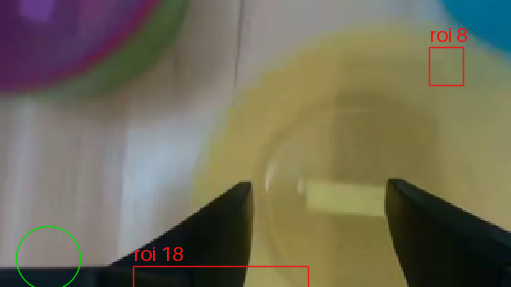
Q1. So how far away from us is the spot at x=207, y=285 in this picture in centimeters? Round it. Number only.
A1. 7

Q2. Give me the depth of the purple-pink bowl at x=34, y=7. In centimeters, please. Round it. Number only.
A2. 14

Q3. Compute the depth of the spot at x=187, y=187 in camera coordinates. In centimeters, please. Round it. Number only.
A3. 15

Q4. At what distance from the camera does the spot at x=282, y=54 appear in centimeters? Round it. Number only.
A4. 15

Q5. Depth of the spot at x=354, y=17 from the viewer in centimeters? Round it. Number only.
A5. 15

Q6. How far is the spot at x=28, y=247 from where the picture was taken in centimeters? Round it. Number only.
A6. 15

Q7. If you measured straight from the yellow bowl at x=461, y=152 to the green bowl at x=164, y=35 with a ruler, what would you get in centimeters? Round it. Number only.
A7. 14

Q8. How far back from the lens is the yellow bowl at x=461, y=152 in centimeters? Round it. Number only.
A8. 15

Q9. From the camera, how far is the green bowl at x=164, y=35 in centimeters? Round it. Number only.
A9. 15

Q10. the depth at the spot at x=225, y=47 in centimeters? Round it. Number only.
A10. 16

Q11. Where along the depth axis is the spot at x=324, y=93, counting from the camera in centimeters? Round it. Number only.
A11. 15

